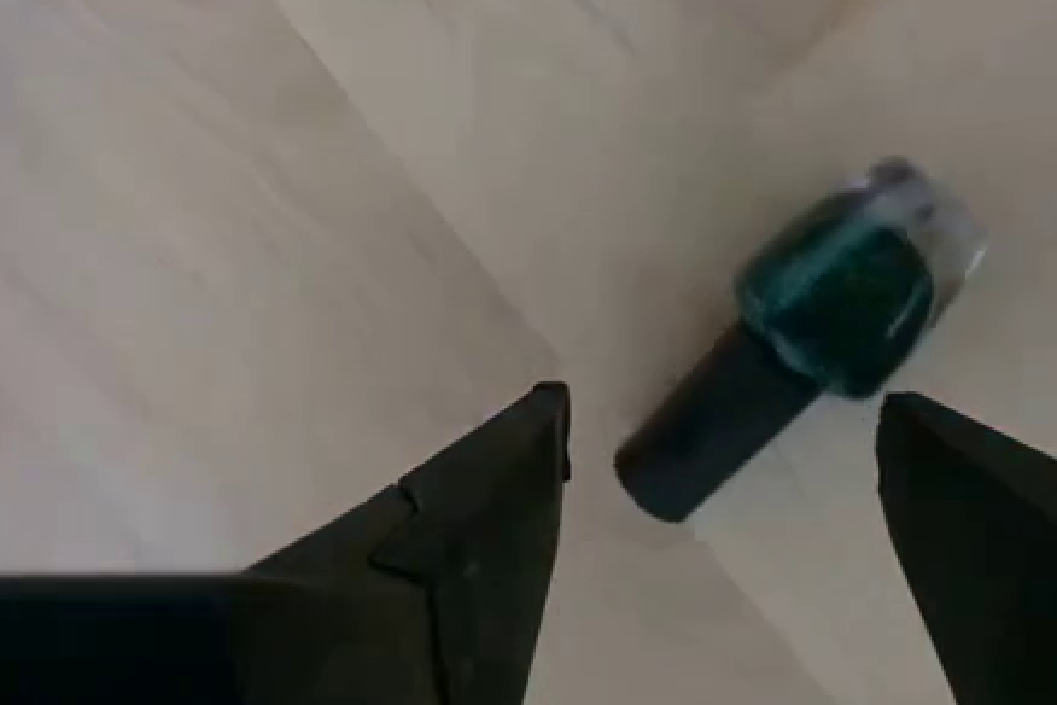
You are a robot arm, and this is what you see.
If I push the black cap @ (x=742, y=392) from its left side, will it move away from the centre or toward the centre of the photo?
a. away from the centre
b. toward the centre
a
Sorting the green bottle @ (x=848, y=283) and the black cap @ (x=742, y=392) by pixel row counted from the top, largest first, which ends up first in the list: the black cap @ (x=742, y=392) or the green bottle @ (x=848, y=283)?
a. the green bottle
b. the black cap
b
